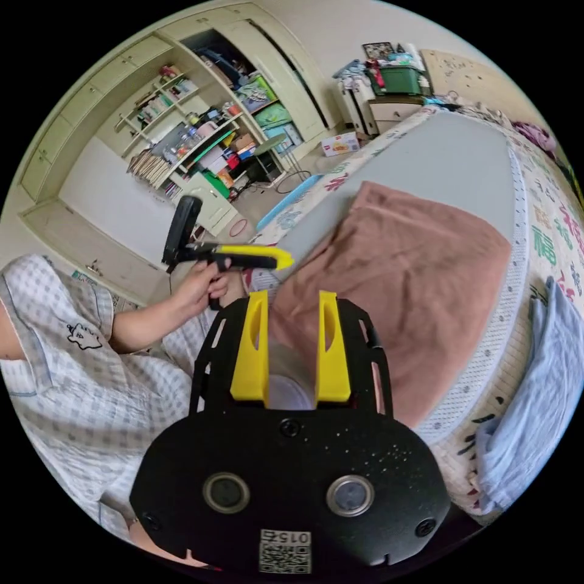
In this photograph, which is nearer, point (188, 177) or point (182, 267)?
point (188, 177)

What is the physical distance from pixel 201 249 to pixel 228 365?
246 mm

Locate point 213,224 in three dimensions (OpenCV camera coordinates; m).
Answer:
(-0.850, -0.773, 1.621)

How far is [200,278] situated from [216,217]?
171.3cm

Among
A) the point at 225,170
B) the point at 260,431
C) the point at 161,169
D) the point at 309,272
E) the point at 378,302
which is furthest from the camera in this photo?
the point at 225,170

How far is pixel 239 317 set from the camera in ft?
0.30

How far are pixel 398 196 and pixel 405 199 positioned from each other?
0.056ft

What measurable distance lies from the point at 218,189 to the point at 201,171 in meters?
0.31

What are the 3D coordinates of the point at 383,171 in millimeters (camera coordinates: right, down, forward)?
(247, -344, 358)

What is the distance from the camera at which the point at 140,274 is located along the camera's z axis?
5.431ft

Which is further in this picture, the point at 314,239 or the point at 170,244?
the point at 314,239

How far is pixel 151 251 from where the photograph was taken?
5.716 feet

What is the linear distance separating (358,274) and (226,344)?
0.22 meters

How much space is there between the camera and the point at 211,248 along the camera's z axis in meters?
0.25

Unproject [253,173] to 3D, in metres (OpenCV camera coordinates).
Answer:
(-0.459, -1.423, 1.660)

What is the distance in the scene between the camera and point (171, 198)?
1.29m

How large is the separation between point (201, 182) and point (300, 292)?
5.763 feet

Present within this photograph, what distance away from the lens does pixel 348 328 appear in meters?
0.09

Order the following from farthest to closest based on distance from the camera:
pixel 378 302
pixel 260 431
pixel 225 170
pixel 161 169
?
pixel 225 170
pixel 161 169
pixel 378 302
pixel 260 431

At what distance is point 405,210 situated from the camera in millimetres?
257

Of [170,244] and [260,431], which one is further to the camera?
[170,244]

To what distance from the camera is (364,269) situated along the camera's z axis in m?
0.24

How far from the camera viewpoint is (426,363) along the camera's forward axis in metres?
0.15
